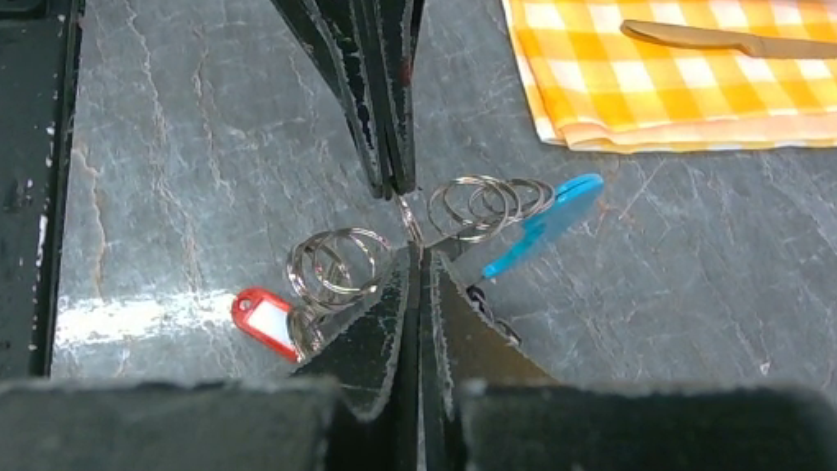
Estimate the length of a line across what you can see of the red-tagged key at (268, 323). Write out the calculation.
Physical size ≈ 2.2 cm
Opposite edges: (259, 339), (284, 300)
Apparent size = sqrt((284 - 259)^2 + (339 - 300)^2) = 46 px
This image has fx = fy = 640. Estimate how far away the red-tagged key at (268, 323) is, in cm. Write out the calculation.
Distance = focal length * physical size / apparent size = 640 * 2.2 / 46 = 30.6 cm
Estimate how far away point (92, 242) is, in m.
0.316
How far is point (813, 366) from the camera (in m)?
0.368
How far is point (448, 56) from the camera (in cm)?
41.2
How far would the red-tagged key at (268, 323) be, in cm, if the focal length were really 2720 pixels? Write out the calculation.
Distance = focal length * physical size / apparent size = 2720 * 2.2 / 46 = 130.1 cm
